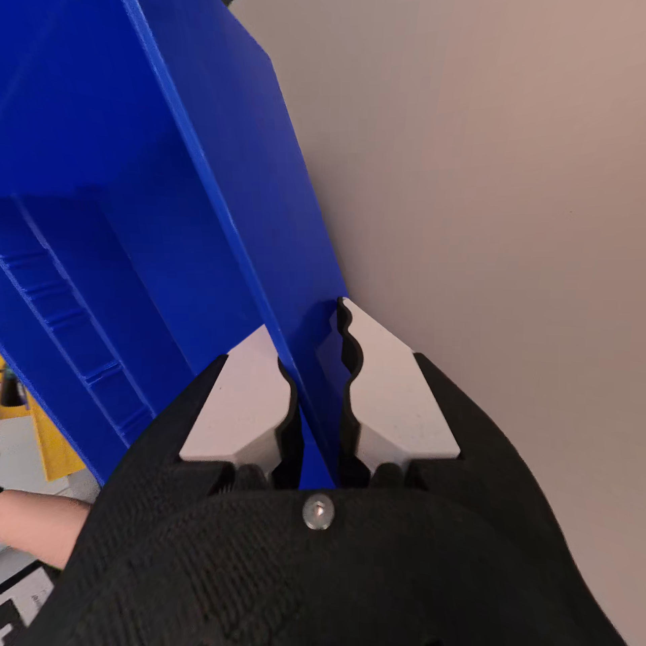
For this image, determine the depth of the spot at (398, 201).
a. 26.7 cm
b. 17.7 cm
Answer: b
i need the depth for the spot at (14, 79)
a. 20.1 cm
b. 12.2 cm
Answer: b
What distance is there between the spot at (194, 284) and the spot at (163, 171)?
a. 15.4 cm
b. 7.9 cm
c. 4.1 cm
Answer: b
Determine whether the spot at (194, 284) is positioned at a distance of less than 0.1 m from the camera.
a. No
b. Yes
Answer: a
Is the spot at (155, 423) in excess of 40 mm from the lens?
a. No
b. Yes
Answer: b
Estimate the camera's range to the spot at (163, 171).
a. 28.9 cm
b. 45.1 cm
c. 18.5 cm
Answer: c
